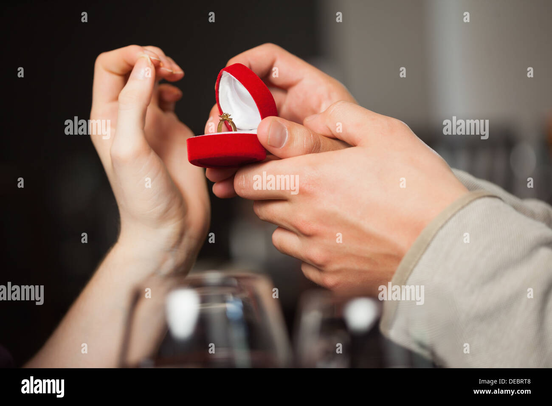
Given the blurred wine glass located at <206, 322> and the beige sleeve cuff located at <421, 249>, return the one closer to the camera. Answer: the beige sleeve cuff
